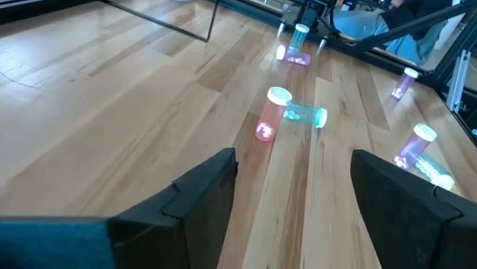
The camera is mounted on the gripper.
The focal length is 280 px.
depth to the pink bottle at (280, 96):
11.9 in
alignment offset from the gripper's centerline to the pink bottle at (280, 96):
left: 0.1 in, down: 1.2 in
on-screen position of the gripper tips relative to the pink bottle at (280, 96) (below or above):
below
